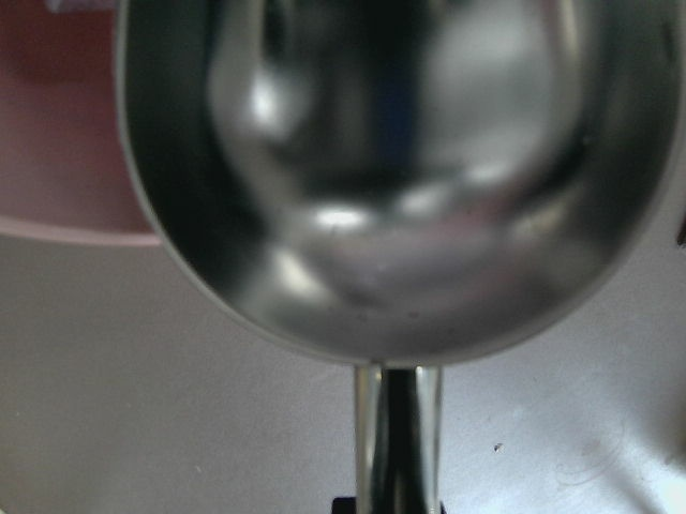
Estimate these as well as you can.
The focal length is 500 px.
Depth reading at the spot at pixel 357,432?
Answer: The depth is 10.1 cm.
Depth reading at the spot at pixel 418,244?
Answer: The depth is 11.3 cm.
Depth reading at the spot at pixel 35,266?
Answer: The depth is 19.0 cm.
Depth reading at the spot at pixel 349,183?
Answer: The depth is 11.6 cm.
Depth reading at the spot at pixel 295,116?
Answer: The depth is 11.6 cm.
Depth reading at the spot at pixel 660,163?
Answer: The depth is 9.2 cm.
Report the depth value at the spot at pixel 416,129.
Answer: Maybe 11.9 cm.
